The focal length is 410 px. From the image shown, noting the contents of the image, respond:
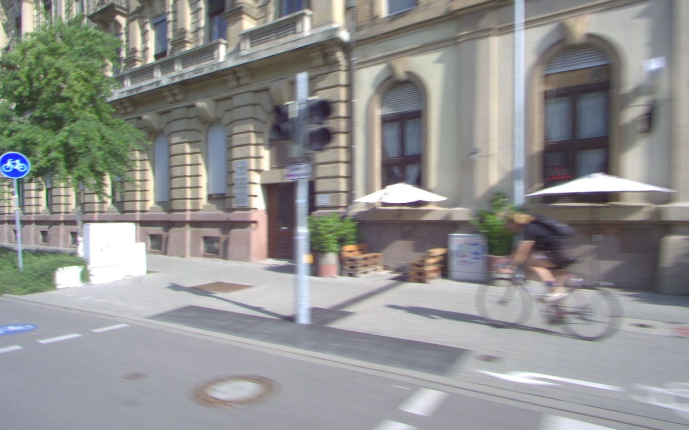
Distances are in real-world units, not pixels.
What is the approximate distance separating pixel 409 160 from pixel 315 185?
624cm

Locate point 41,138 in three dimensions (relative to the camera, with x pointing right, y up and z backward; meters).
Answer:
(-7.48, 1.81, -10.06)

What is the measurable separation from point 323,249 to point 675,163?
24.3ft

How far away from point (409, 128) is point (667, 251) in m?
6.24

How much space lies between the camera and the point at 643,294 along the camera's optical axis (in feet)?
25.6

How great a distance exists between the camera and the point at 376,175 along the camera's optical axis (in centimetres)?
1129

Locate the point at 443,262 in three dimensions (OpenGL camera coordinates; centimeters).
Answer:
(239, -110, -987)

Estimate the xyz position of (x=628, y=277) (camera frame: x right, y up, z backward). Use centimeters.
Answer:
(568, -121, -820)

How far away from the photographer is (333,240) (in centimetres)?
993

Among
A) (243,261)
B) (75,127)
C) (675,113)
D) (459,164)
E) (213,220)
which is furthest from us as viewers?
(213,220)

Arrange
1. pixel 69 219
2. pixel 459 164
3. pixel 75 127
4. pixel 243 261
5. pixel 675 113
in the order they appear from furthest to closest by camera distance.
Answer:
pixel 69 219 > pixel 243 261 > pixel 75 127 > pixel 459 164 > pixel 675 113

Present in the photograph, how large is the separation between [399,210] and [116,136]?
776 centimetres

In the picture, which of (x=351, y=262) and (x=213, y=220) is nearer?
(x=351, y=262)

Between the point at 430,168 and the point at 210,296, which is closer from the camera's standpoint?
the point at 210,296

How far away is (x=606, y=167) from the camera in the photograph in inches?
342

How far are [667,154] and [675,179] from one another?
1.57 feet

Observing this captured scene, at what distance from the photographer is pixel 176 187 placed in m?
15.8

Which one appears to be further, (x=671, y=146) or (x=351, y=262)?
(x=351, y=262)

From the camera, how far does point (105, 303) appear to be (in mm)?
7559

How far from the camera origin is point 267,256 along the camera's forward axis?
13982 millimetres

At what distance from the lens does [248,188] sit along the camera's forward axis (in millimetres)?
13607

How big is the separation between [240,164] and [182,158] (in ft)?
10.6

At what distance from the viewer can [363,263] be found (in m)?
10.2
